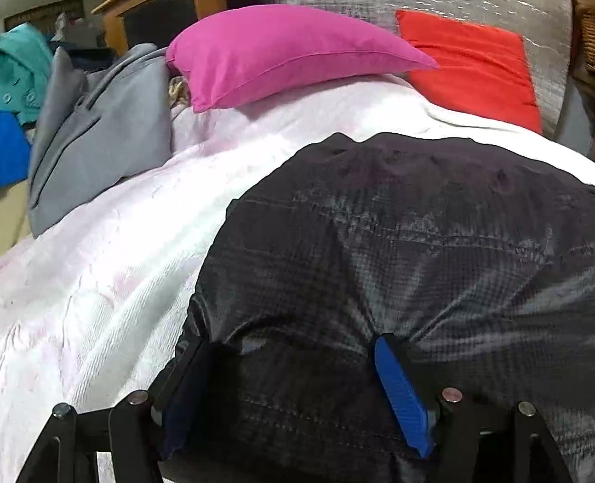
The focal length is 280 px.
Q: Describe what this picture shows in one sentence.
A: A gripper's jaws reach toward a shiny black piece of fabric on a white cover, with pink and red cushions and other cloth items behind it.
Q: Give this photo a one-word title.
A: Fabrics
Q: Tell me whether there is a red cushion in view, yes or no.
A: Yes, there is.
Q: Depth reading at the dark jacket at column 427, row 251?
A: About 12.4 centimeters
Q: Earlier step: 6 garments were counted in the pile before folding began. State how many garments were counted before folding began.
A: 6 garments
